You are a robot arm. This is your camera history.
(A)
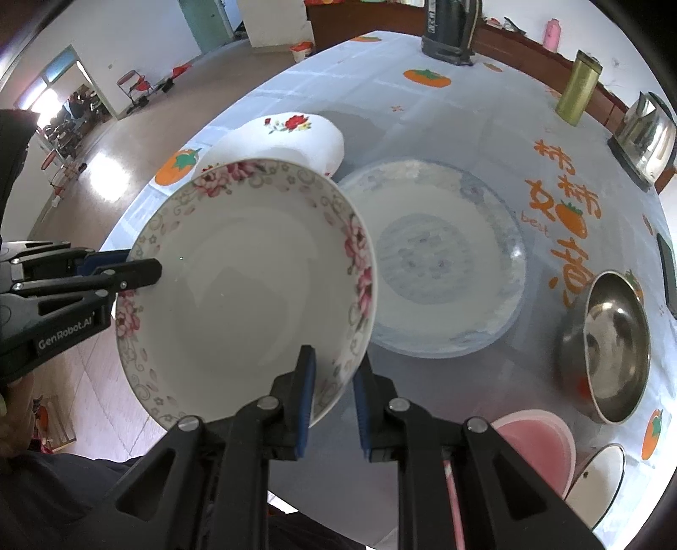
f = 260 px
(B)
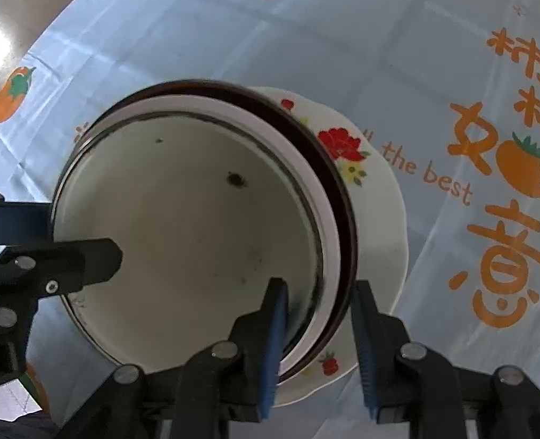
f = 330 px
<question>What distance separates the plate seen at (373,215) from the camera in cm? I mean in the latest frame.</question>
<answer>16.6 cm</answer>
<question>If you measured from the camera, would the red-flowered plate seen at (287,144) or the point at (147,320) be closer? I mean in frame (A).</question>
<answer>the point at (147,320)</answer>
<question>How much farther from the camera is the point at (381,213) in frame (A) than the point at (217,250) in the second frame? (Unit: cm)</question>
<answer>7.2 cm</answer>
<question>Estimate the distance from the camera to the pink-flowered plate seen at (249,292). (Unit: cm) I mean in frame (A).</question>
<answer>15.1 cm</answer>
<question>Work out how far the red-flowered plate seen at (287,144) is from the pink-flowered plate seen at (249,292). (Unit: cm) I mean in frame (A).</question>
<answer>21.6 cm</answer>
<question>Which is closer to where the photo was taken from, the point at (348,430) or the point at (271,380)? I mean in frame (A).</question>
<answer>the point at (271,380)</answer>
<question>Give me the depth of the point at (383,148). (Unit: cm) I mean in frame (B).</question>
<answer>21.1 cm</answer>
